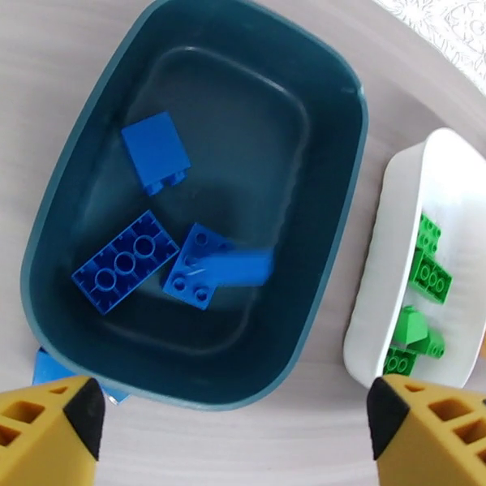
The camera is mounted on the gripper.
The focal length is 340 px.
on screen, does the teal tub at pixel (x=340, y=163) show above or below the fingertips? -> above
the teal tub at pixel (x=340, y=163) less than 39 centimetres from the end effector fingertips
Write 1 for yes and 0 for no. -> 1
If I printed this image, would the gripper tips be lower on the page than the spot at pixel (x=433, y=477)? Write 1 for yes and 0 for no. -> 0
